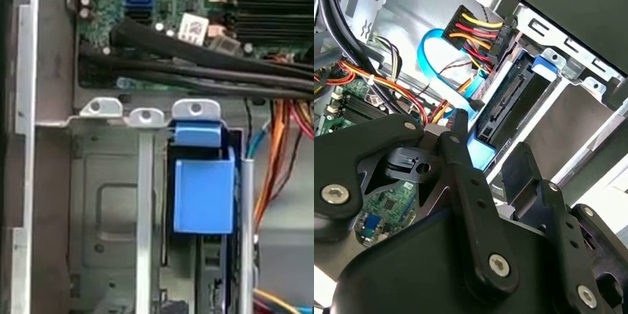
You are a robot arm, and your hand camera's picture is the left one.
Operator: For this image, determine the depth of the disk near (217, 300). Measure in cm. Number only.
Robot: 21
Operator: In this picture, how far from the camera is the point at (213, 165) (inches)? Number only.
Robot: 8
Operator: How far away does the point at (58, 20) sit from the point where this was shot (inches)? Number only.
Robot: 12
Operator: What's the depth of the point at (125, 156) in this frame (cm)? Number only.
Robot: 36
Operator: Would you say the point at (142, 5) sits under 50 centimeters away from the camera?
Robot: Yes.
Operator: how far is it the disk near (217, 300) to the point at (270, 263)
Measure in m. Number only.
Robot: 0.16
